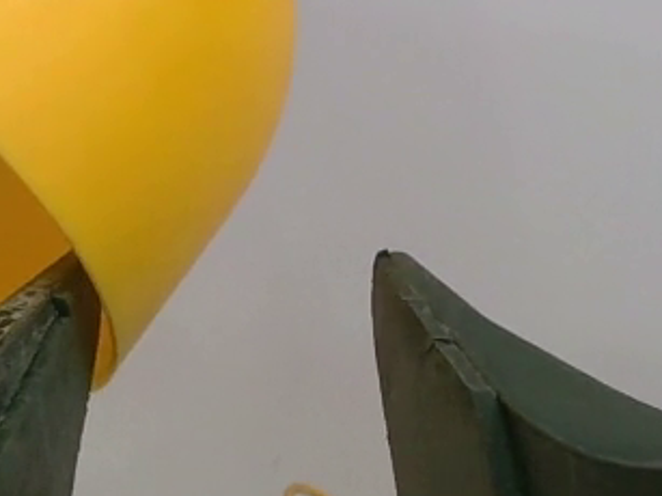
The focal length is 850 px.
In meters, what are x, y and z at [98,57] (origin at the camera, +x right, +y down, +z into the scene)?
(-0.036, -0.030, 0.127)

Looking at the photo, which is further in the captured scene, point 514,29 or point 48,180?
point 514,29

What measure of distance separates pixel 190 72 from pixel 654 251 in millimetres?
470

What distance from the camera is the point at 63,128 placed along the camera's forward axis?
12.0cm

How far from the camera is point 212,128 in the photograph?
148mm

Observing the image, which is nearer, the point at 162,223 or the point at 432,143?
the point at 162,223

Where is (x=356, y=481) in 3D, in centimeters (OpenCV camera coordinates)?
(1.7, 16.1, 61.4)

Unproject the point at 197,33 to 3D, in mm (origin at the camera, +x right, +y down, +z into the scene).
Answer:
(-24, -38, 145)

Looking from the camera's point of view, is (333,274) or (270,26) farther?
(333,274)

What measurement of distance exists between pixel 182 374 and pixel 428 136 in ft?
0.852

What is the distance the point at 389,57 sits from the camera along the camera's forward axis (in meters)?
0.609

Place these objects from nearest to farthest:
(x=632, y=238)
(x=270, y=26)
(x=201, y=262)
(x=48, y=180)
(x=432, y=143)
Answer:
(x=48, y=180), (x=270, y=26), (x=632, y=238), (x=432, y=143), (x=201, y=262)

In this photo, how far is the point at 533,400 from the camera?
8.7 cm

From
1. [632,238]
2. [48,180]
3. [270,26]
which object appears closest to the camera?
[48,180]

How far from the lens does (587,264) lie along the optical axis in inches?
22.30

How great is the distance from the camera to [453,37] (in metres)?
0.593

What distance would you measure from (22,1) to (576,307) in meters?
0.496

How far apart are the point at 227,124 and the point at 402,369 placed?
2.17 inches

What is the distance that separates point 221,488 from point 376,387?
144mm

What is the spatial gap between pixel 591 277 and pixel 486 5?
7.75 inches

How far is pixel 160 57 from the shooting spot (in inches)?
5.38

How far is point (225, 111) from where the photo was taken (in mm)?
151

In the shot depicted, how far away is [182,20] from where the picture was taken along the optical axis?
0.469 ft
